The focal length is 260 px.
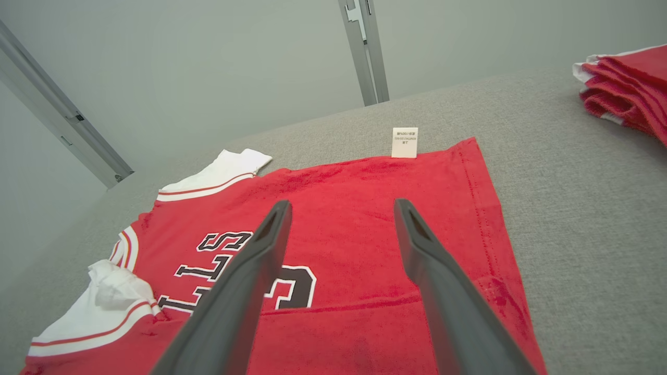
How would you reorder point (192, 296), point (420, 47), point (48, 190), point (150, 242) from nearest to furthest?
1. point (192, 296)
2. point (150, 242)
3. point (420, 47)
4. point (48, 190)

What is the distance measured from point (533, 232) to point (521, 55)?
64.9 centimetres

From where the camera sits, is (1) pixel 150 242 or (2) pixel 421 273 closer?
(2) pixel 421 273

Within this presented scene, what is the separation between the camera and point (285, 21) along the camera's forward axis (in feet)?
2.132

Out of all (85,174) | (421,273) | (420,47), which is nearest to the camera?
(421,273)

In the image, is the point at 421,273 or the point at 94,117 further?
the point at 94,117

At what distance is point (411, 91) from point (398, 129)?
0.516 meters

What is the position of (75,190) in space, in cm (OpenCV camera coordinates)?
(-84.0, 1.5, 80.9)

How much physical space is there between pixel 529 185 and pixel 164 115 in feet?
3.308

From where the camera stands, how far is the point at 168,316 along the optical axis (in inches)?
8.95

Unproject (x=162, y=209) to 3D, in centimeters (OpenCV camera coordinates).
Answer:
(-24.1, 3.3, 36.0)

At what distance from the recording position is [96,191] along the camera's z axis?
0.877 metres

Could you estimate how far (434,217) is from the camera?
216 millimetres

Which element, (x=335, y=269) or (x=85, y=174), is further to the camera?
(x=85, y=174)

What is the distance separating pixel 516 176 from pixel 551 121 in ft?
0.332

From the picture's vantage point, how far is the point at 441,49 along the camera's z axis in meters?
0.643

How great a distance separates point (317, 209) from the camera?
0.873 feet

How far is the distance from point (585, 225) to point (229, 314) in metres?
0.237

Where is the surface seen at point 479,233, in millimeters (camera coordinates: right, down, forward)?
(111, 36, 193)

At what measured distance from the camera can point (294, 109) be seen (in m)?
0.794

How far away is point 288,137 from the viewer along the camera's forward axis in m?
0.444

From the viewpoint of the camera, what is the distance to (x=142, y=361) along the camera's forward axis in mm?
204

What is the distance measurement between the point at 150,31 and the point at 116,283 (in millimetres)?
758
